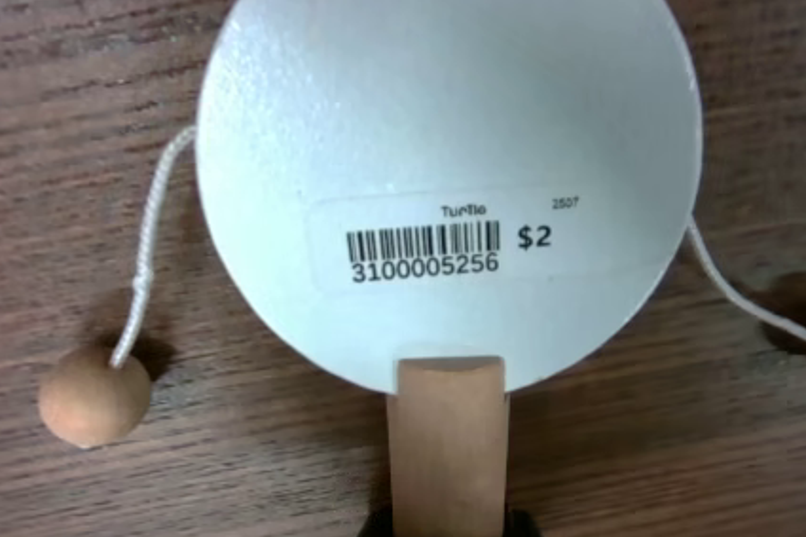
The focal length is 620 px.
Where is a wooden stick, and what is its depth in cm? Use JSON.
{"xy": [446, 410], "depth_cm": 7.0}
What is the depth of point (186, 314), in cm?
7.6
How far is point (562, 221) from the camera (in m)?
0.063
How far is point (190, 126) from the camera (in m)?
0.066
